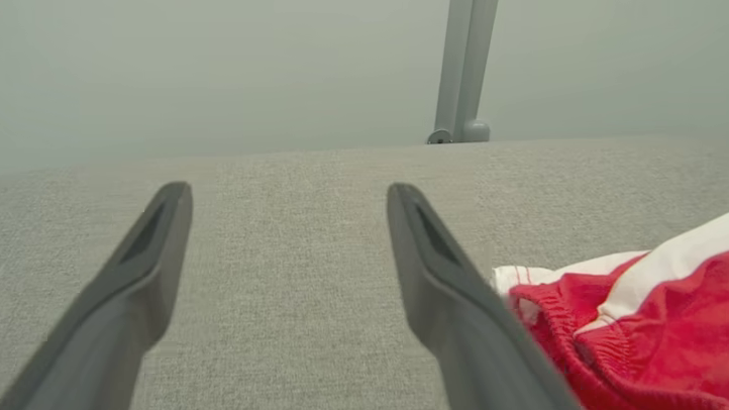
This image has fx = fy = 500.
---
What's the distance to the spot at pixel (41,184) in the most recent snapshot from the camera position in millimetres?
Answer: It's 362 mm away.
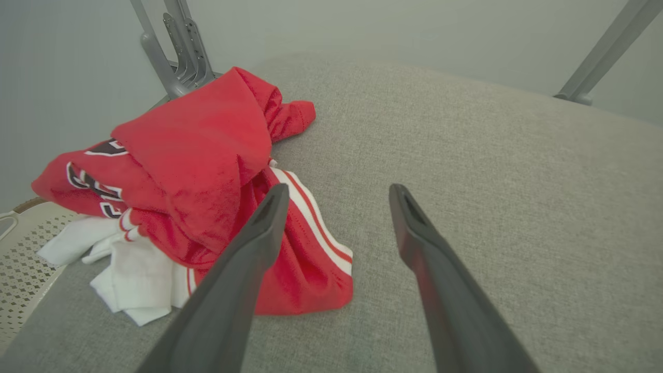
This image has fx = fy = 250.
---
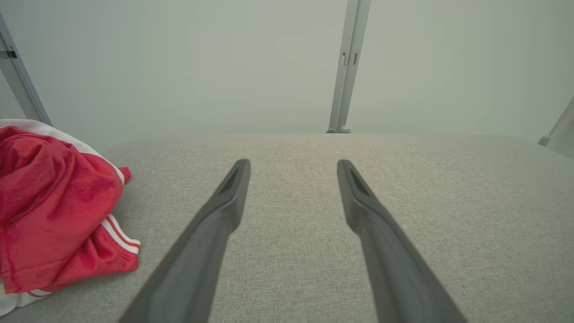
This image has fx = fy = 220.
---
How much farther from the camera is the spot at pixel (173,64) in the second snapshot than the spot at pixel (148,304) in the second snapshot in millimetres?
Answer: Around 679 mm deeper.
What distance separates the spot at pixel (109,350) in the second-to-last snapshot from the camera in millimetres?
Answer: Depth: 139 mm.
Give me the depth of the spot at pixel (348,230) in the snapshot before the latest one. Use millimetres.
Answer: Roughly 179 mm from the viewpoint.
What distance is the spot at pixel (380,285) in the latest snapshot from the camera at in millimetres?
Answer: The camera is 62 mm from the spot at pixel (380,285) in the latest snapshot.
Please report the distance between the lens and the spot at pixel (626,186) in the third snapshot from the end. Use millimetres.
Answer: I'd estimate 388 mm.
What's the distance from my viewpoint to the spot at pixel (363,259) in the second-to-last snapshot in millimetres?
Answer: Its depth is about 167 mm.
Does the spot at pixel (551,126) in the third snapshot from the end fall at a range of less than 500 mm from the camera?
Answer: No
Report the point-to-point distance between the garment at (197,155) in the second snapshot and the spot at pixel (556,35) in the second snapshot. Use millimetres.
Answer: Just about 678 mm.
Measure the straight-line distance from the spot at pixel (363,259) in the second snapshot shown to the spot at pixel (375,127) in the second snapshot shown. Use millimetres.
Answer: The distance is about 132 mm.
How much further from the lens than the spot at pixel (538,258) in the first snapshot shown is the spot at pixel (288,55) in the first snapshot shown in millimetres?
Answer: The gap is 344 mm.
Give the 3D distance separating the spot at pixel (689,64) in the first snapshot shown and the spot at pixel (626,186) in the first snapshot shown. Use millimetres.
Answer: Somewhere around 516 mm.
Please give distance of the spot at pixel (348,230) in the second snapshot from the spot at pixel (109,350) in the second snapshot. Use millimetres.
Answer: Looks like 159 mm.
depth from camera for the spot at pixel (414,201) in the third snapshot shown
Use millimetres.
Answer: I'd say 307 mm.
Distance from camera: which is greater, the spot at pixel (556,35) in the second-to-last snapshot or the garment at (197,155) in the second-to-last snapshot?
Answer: The spot at pixel (556,35) in the second-to-last snapshot is the farther one.
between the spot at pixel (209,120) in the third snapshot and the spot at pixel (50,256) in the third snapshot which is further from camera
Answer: The spot at pixel (209,120) in the third snapshot is further.
